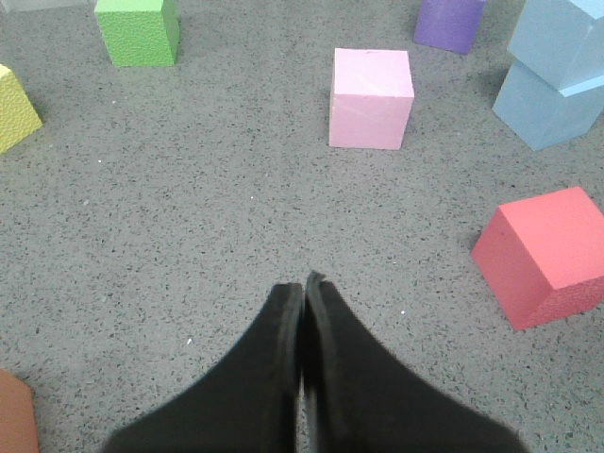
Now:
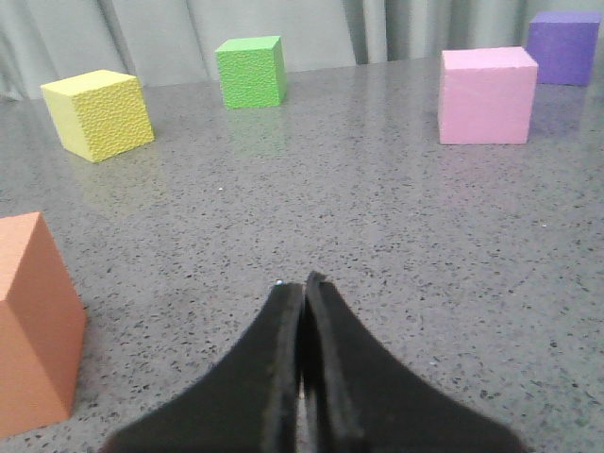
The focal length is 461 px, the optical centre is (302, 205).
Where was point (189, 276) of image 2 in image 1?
[111, 336]
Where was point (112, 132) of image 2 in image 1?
out of view
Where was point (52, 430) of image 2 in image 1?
out of view
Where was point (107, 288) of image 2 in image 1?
[40, 353]
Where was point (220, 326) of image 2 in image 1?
[145, 391]
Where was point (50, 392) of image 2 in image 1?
out of view
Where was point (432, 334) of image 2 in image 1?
hidden
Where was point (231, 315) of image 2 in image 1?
[153, 379]
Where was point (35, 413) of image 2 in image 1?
out of view
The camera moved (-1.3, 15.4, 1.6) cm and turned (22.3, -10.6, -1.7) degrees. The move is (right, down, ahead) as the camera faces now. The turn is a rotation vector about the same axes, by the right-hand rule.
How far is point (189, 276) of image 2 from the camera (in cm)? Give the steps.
Same point in image 1: (111, 336)
Lens distortion: small
Corrected for the turn = (111, 336) rotated by (-22.3, 10.6, 1.7) degrees = (170, 544)
Parallax in y = 544 − 276 = 268 px
Pixels from centre = 544 − 205 = 339 px
Depth = (focal length × move down − pixels from centre × move ahead) / parallax = (461 × 15.4 − 339 × 1.6) / 268 = (7099.4 − 542.4) / 268 = 6557 / 268 = 24.5 cm
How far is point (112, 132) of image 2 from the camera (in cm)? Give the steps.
Same point in image 1: out of view, so can't triangulate
Depth by eye ≈ 40.0 cm
